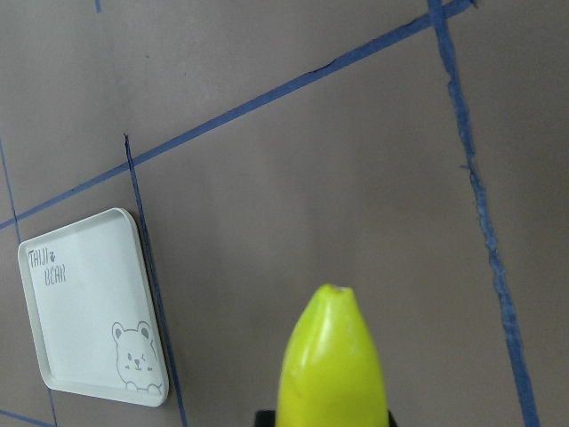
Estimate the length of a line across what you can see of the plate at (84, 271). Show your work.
Physical size ~ 27.1 cm
Edge pixels: (73, 223), (108, 398)
Apparent size = sqrt((108 - 73)**2 + (398 - 223)**2) = 178 px
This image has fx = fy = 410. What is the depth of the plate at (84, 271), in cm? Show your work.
Distance = focal length * physical size / apparent size = 410 * 27.1 / 178 = 62.4 cm
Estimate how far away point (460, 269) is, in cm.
30.5
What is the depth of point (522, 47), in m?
0.266
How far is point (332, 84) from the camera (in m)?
0.350
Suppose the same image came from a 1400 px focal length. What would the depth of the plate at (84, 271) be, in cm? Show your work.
Distance = focal length * physical size / apparent size = 1400 * 27.1 / 178 = 213.1 cm
